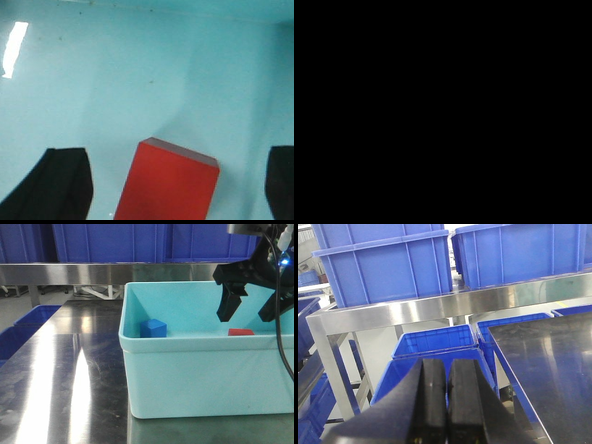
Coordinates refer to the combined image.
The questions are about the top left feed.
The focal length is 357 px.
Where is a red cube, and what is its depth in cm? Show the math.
Pixel: (166, 196)
Endpoints: (126, 180), (209, 209)
Span in pixels = sqrt((209 - 126)^2 + (209 - 180)^2) = 88 px
True span ≈ 3.7 cm
Distance = focal length * true span / span in pixels = 357 * 3.7 / 88 = 15.0 cm
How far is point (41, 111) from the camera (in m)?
0.196
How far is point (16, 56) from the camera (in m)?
0.201
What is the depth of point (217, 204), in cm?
18.3
